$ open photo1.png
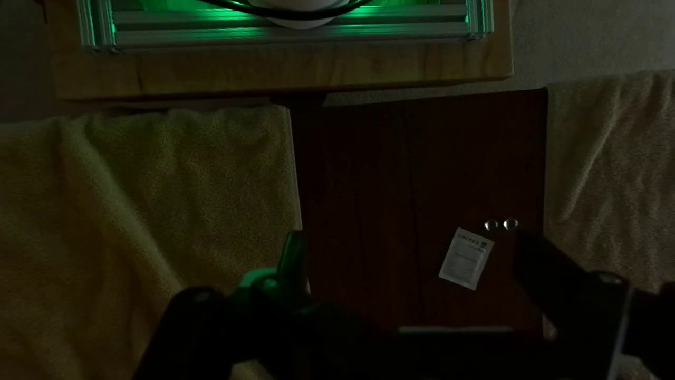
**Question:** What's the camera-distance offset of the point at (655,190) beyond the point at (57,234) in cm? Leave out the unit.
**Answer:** 9.2

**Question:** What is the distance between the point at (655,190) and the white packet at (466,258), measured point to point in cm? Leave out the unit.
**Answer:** 30.2

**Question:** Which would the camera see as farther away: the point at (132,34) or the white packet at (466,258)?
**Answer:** white packet at (466,258)

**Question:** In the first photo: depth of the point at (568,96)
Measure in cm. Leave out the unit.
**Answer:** 55.4

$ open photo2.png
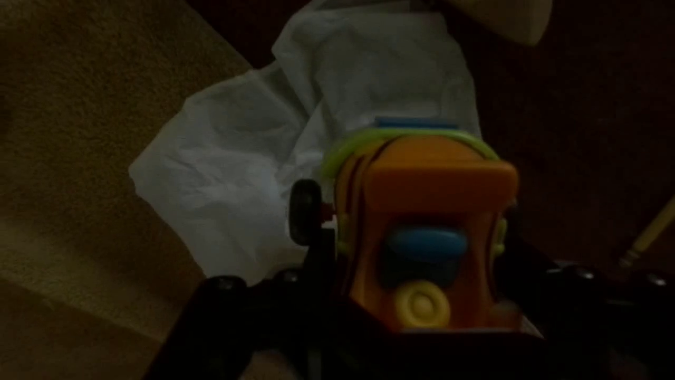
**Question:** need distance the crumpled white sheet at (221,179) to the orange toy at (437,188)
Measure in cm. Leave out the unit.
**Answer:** 12.0

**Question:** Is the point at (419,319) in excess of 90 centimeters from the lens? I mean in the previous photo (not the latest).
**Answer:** Nope

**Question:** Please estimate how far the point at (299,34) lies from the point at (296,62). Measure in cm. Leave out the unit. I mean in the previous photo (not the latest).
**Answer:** 3.7

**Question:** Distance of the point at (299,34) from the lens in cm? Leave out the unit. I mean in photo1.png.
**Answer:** 48.6

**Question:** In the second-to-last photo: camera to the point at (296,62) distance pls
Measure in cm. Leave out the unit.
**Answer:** 51.0

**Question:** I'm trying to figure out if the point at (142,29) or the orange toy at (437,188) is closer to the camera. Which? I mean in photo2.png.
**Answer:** orange toy at (437,188)

